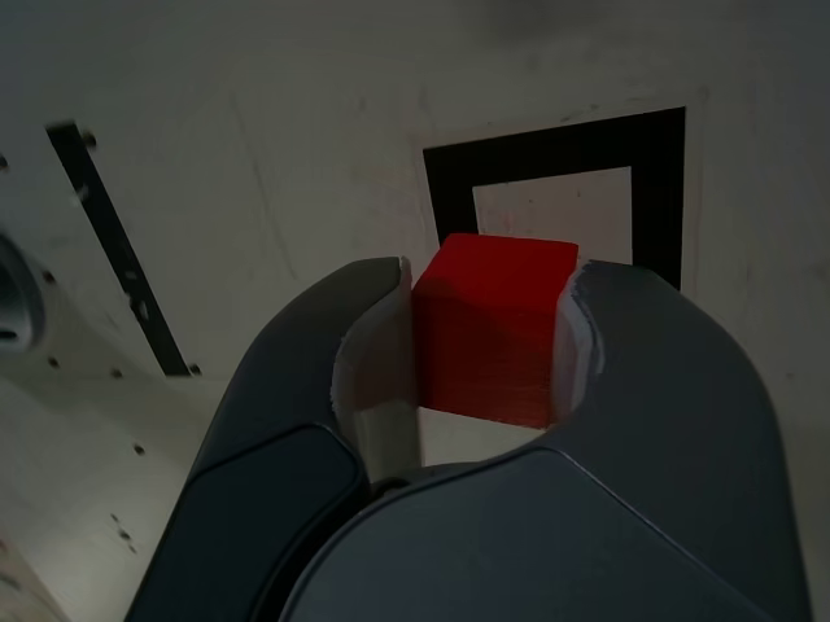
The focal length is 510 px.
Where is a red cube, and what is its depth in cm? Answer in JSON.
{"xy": [476, 369], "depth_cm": 11.4}
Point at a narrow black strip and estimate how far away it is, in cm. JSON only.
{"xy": [65, 135], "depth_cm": 25.2}
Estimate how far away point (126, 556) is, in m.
0.437
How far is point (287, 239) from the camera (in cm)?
24.5
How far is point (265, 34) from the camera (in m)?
0.204
